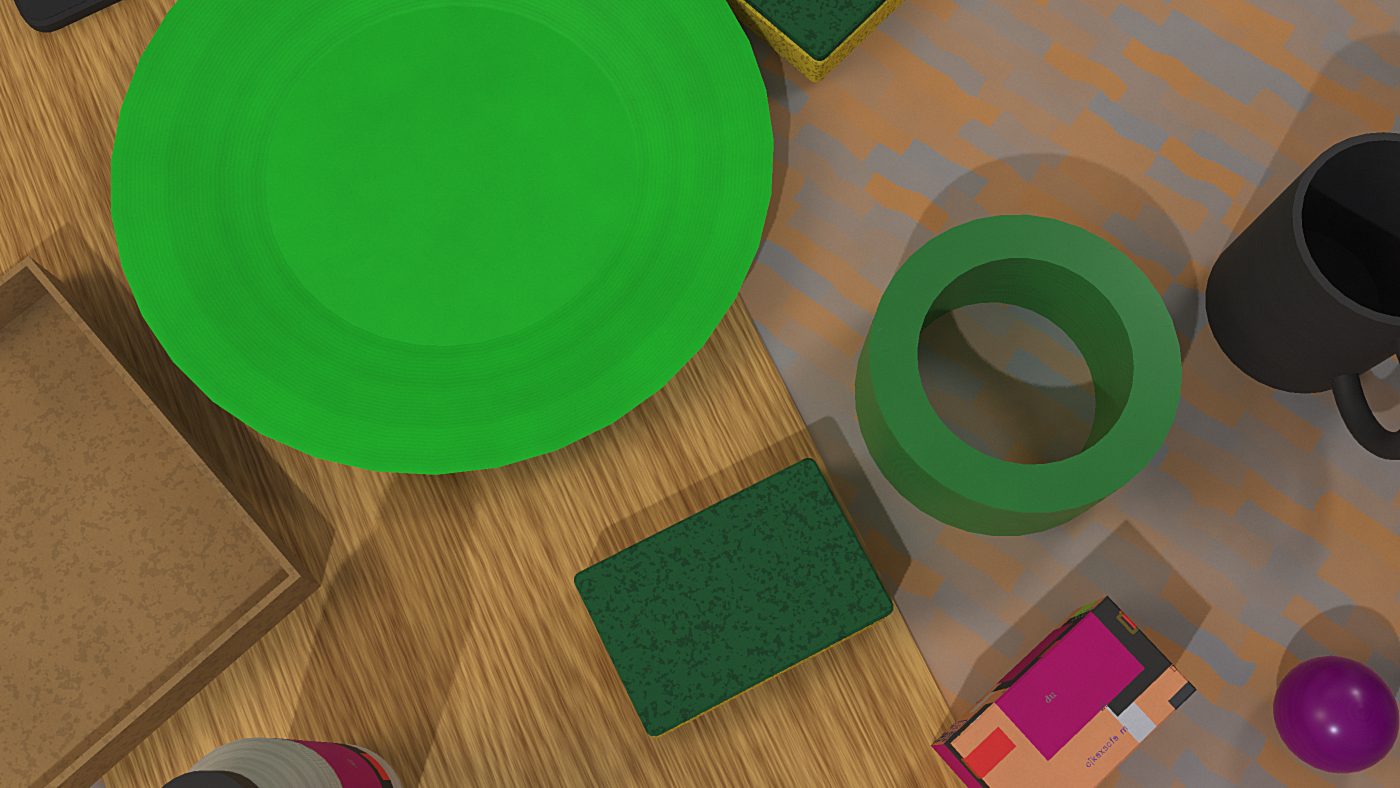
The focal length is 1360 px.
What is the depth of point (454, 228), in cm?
53.6
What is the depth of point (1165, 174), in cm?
54.7
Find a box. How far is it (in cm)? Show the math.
Location: (1068, 707)
Edges: (1015, 667), (1112, 770)
Size in pixels = sqrt((1112 - 1015)**2 + (770 - 667)**2) = 141 px
Real size ~ 4.5 cm
Distance = focal length * real size / size in pixels = 1360 * 4.5 / 141 = 43.4 cm
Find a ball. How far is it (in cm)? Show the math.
Location: (1336, 714)
Edges: (1318, 768), (1354, 661)
Size in pixels = sqrt((1354 - 1318)**2 + (768 - 661)**2) = 113 px
Real size ~ 3.8 cm
Distance = focal length * real size / size in pixels = 1360 * 3.8 / 113 = 45.7 cm
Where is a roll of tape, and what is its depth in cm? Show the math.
Location: (1060, 293)
Edges: (877, 464), (1148, 280)
Size in pixels = sqrt((1148 - 877)**2 + (464 - 280)**2) = 328 px
Real size ~ 11.7 cm
Distance = focal length * real size / size in pixels = 1360 * 11.7 / 328 = 48.5 cm
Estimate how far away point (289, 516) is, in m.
0.509
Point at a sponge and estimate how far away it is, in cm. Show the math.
Location: (732, 597)
Edges: (611, 658), (855, 535)
Size in pixels = sqrt((855 - 611)**2 + (658 - 535)**2) = 273 px
Real size ~ 9.6 cm
Distance = focal length * real size / size in pixels = 1360 * 9.6 / 273 = 47.8 cm
